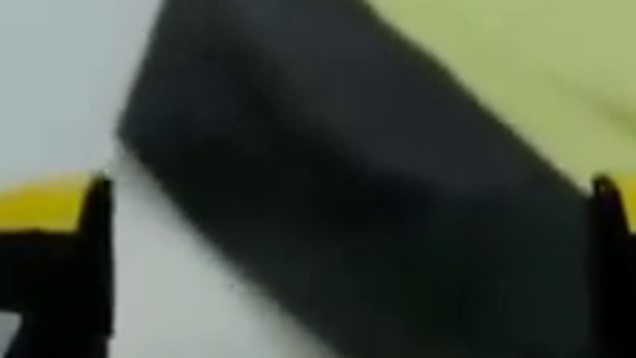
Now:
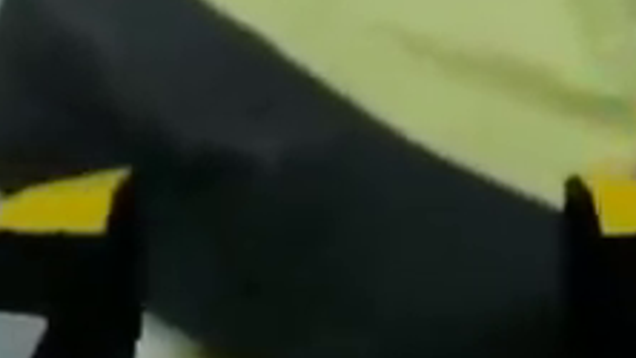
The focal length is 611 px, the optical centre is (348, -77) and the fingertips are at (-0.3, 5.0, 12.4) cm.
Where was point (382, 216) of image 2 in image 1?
[554, 260]
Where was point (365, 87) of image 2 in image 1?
[538, 129]
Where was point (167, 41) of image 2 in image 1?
[343, 55]
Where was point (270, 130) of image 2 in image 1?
[452, 161]
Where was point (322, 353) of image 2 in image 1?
out of view
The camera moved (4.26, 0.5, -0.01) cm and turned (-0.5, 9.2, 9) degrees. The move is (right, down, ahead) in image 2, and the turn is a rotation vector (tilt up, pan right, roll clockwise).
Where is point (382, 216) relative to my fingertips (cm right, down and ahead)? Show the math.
Same point in image 1: (554, 260)
Lens distortion: too large to triangulate
Depth by eye ≈ 17.4 cm
Right of the camera ≈ 1.1 cm
Down from the camera ≈ 9.1 cm
Offset = (right, down, depth) - fingertips = (1.1, 9.1, 17.4) - (-0.3, 5.0, 12.4) = (1.4, 4.1, 5.0) cm
Would the fingertips close on that exact spot? no
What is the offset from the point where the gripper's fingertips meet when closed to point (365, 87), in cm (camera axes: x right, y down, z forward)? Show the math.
Same point in image 1: (538, 129)
Lens distortion: too large to triangulate
Depth by eye ≈ 22.7 cm
Right of the camera = (x - centre x) * depth / focal length = (365 - 348) * 22.7 / 611 = 0.6 cm
Down from the camera = (y - centre y) * depth / focal length = (87 - (-77)) * 22.7 / 611 = 6.1 cm
Offset = (right, down, depth) - fingertips = (0.6, 6.1, 22.7) - (-0.3, 5.0, 12.4) = (0.9, 1.1, 10.3) cm
Would the fingertips close on that exact spot? no
